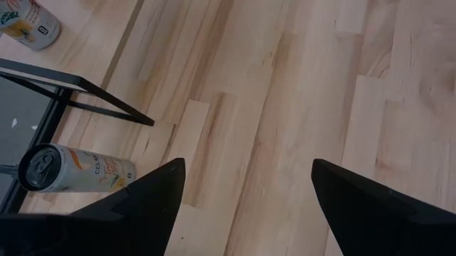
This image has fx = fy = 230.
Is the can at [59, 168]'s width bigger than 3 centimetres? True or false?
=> True.
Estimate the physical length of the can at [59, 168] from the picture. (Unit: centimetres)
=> 15.5
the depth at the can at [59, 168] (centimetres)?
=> 25.7
